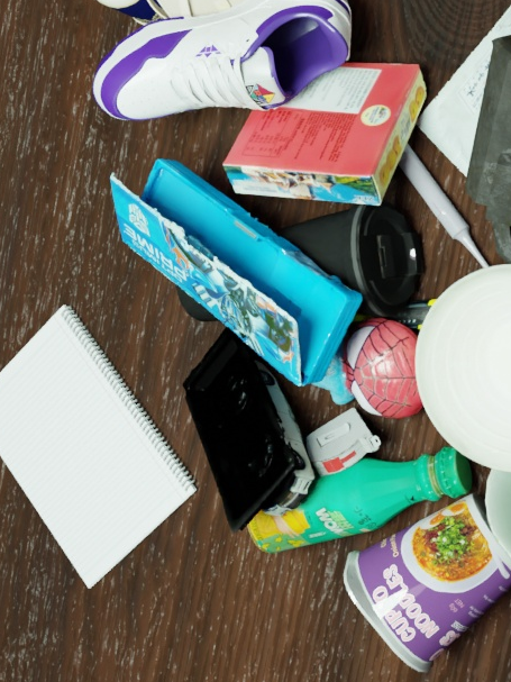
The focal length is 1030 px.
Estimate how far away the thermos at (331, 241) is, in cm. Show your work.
Edges: (179, 294), (417, 290)
Physical size across the line of sight ≈ 22.0 cm
Size in pixels = √((417 - 179)² + (294 - 290)²) = 238 px
Depth = focal length × physical size / size in pixels = 1030 × 22.0 / 238 = 95.2 cm
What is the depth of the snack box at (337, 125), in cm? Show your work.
Edges: (237, 135), (411, 135)
Physical size across the line of sight ≈ 15.6 cm
Size in pixels = 411 - 237 = 174 px
Depth = focal length × physical size / size in pixels = 1030 × 15.6 / 174 = 92.3 cm
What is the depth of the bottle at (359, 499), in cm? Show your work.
Edges: (251, 539), (465, 457)
Physical size across the line of sight ≈ 21.1 cm
Size in pixels = √((465 - 251)² + (539 - 457)²) = 229 px
Depth = focal length × physical size / size in pixels = 1030 × 21.1 / 229 = 94.9 cm
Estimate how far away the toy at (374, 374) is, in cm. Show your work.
Edges: (314, 385), (416, 385)
Physical size across the line of sight ≈ 9.3 cm
Size in pixels = 416 - 314 = 102 px
Depth = focal length × physical size / size in pixels = 1030 × 9.3 / 102 = 93.9 cm
